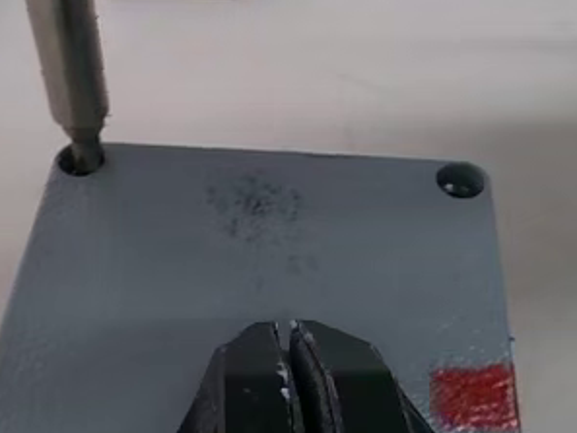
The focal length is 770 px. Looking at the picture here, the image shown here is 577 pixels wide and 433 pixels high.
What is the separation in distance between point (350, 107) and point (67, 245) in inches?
4.74

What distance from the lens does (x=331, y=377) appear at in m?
0.08

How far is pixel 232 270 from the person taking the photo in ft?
0.38

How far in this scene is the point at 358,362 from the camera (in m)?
0.08

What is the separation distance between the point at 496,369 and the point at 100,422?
55 mm

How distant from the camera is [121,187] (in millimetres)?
123

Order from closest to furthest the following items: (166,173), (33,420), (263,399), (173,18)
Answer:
(263,399) → (33,420) → (166,173) → (173,18)

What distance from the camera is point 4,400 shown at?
9.8 cm

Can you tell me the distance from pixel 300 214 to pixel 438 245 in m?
0.02

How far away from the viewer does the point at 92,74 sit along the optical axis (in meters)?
0.12

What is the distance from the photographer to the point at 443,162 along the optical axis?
13.1 centimetres

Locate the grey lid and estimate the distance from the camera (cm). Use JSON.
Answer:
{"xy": [253, 247], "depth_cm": 11.7}

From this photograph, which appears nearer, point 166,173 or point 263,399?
point 263,399

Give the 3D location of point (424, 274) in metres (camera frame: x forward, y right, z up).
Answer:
(0.116, 0.020, -0.009)

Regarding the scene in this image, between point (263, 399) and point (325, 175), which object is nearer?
point (263, 399)

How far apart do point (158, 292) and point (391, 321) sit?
0.03 metres

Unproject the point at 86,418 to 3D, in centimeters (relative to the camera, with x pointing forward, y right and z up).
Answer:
(9.8, -2.7, -2.7)

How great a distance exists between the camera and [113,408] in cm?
9.9
